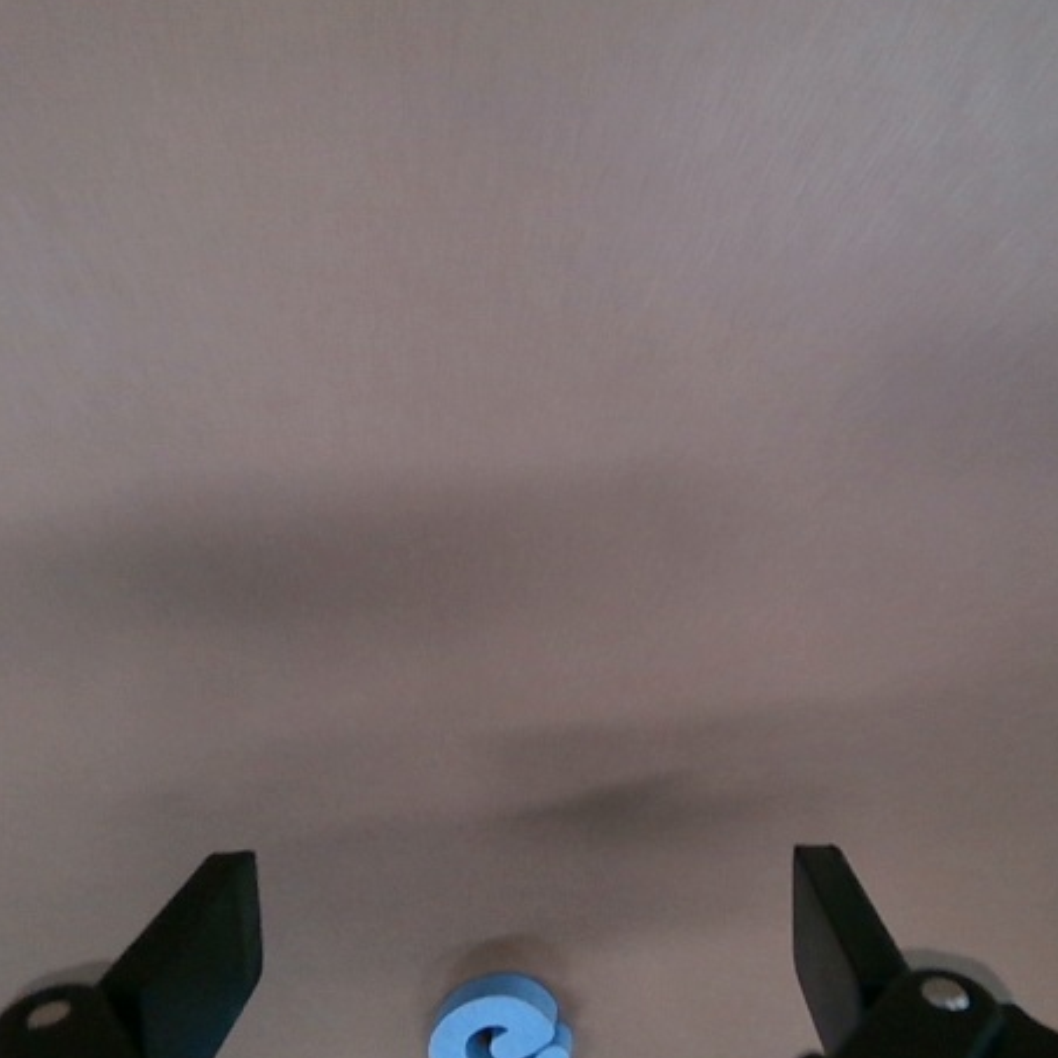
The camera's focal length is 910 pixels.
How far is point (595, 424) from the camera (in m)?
0.18
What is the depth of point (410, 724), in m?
0.20
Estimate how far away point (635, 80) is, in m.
0.17
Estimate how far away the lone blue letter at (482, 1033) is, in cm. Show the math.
Physical span ~ 3.2 cm
Edges: (431, 1033), (569, 1033)
Span in the image = 569 - 431 = 138 px
Distance = focal length * physical span / span in the image = 910 * 3.2 / 138 = 21.1 cm
